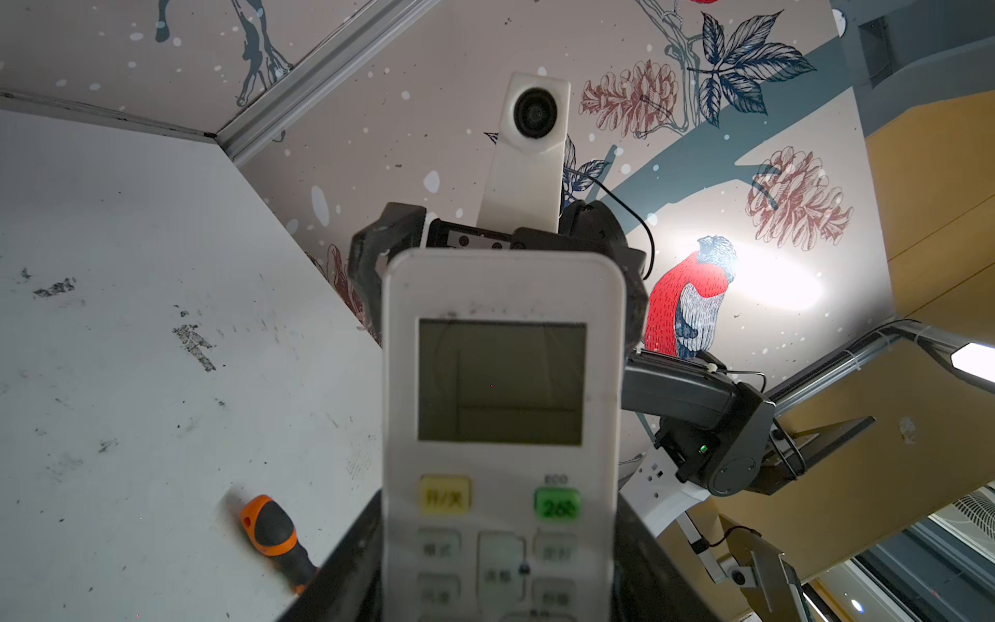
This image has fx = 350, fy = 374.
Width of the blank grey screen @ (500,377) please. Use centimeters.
2.6 centimeters
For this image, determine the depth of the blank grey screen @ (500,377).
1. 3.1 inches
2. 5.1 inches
1
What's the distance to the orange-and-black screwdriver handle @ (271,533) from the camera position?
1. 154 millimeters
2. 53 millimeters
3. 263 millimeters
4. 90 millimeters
3
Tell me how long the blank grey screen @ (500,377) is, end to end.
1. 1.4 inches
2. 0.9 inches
1
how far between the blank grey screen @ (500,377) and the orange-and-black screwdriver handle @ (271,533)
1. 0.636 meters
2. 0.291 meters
2
